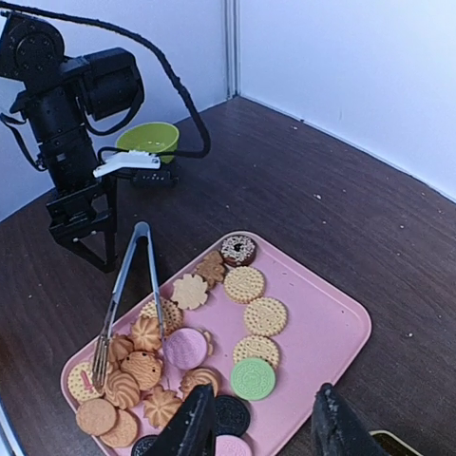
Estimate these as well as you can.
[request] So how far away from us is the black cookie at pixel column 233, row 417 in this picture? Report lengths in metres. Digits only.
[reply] 0.264
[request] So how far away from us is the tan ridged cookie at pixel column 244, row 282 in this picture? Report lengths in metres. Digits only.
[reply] 0.373
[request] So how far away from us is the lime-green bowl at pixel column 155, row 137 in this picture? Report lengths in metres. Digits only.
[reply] 0.561
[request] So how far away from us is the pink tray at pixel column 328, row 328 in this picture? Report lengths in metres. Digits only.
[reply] 0.343
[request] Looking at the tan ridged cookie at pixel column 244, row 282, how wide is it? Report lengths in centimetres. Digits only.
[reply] 4.6
